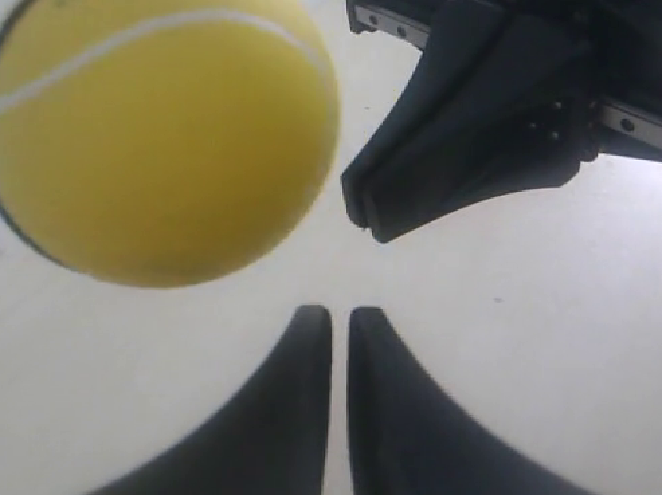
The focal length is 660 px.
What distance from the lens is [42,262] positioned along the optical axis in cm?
47.6

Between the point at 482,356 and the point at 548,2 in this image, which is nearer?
the point at 548,2

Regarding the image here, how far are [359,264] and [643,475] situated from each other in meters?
0.193

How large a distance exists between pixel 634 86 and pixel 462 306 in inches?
8.35

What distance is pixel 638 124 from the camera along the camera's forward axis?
0.607 feet

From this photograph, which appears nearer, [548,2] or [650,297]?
[548,2]

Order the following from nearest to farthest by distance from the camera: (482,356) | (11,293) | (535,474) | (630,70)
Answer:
(535,474), (630,70), (482,356), (11,293)

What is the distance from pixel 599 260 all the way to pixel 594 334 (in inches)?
2.26

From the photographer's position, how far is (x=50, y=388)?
0.387 meters

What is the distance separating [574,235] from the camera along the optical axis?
0.408m

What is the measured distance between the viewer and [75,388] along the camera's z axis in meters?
0.382

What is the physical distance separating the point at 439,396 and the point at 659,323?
12.13 inches

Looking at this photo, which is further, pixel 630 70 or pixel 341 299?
pixel 341 299

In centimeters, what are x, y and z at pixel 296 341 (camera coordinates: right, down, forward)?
(-0.5, 1.4, 10.1)

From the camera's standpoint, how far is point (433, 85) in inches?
7.04

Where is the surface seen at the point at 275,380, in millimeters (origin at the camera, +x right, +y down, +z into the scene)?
(-7, 17, 88)

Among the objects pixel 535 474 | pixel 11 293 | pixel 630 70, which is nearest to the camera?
pixel 535 474

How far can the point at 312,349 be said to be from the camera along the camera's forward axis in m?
0.097

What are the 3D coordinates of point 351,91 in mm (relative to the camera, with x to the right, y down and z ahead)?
(18, -142, 593)

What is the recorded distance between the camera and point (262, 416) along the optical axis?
0.258 feet

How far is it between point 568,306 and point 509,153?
0.193m

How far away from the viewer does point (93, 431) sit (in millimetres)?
359

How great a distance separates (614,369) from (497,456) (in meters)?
0.294
